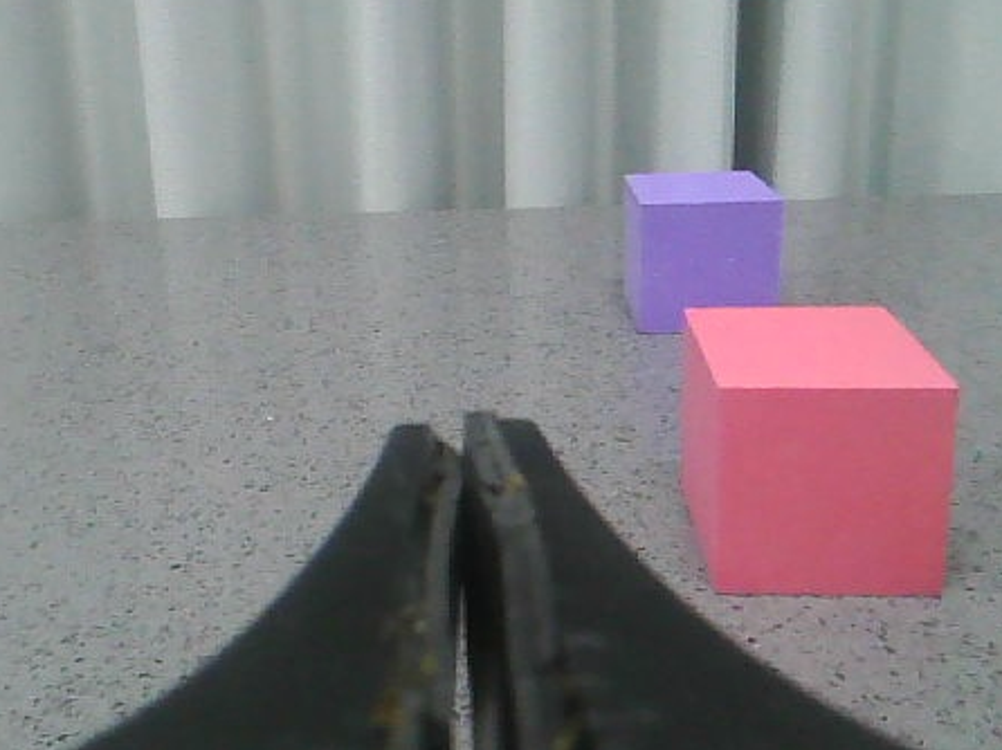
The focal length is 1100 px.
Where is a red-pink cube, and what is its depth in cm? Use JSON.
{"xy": [818, 412], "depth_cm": 28.2}
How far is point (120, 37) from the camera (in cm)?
71.7
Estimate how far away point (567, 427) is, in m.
0.40
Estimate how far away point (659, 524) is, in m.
0.33
